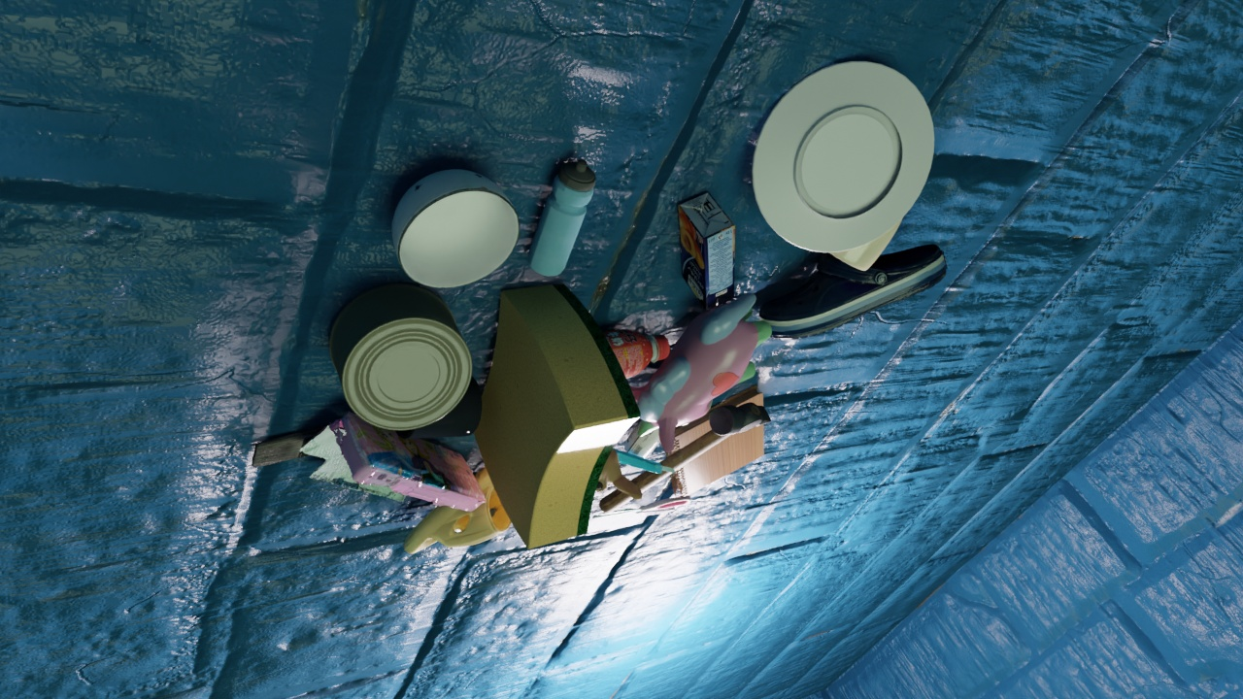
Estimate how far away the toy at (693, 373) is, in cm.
114.9
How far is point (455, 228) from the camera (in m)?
0.774
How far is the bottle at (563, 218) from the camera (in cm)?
88.1
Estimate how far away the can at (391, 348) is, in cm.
87.5
